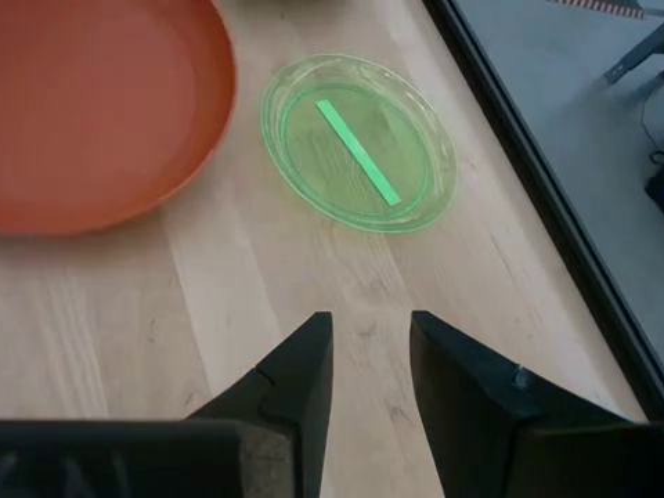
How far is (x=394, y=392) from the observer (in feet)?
0.881

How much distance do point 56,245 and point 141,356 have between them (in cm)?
7.4

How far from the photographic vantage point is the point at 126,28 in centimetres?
30.1

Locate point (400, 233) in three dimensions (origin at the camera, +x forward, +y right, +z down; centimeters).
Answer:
(31.9, 4.8, -1.1)

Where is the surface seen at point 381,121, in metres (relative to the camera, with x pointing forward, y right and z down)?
(0.360, 0.039, -0.103)

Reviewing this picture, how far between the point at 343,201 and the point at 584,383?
0.220m

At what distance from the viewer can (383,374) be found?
0.270m

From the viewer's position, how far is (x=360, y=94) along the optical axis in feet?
1.196

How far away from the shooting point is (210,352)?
0.779 feet

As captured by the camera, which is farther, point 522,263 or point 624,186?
point 624,186

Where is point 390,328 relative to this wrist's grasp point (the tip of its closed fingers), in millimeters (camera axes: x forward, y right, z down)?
(176, 28, 31)

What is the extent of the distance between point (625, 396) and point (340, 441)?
23.6 centimetres

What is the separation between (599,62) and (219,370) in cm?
289.7

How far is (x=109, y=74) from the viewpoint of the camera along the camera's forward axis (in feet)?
0.926

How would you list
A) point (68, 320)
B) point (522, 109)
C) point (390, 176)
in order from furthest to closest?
1. point (522, 109)
2. point (390, 176)
3. point (68, 320)

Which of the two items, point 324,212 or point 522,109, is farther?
point 522,109

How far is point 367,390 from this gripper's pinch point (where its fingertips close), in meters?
0.166

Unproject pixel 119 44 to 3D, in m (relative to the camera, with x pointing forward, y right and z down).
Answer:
(0.294, -0.141, -0.136)

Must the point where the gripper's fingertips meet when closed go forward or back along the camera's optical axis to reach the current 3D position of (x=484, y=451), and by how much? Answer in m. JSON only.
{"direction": "back", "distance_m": 0.042}

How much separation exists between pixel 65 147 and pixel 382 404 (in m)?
0.235

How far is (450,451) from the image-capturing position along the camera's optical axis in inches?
3.16

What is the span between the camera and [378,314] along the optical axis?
286 mm

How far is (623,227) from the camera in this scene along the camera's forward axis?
6.214ft

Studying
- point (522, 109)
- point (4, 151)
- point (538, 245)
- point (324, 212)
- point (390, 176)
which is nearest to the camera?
point (4, 151)

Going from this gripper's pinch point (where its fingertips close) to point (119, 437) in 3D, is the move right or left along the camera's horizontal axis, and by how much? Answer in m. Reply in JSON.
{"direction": "left", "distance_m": 0.025}

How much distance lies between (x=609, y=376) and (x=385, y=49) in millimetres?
327

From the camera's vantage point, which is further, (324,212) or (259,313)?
(324,212)
